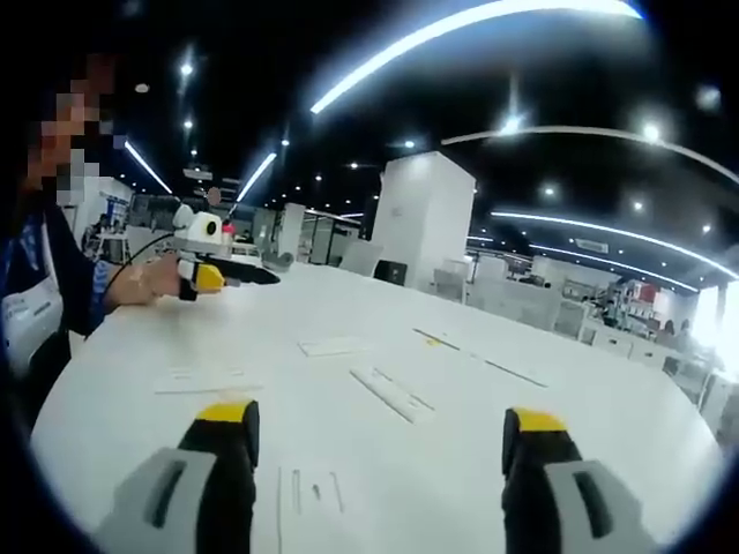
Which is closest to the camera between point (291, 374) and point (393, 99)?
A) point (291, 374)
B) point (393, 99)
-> A
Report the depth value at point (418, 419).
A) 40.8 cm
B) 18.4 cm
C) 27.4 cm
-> B
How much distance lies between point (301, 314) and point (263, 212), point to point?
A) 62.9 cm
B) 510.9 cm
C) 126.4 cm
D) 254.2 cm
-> B
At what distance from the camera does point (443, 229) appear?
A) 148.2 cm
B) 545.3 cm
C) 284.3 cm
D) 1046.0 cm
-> C
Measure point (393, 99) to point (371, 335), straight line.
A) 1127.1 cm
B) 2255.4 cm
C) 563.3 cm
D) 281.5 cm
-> D
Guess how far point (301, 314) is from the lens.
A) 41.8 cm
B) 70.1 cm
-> A
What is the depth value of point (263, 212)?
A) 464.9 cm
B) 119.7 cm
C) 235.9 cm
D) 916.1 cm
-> A
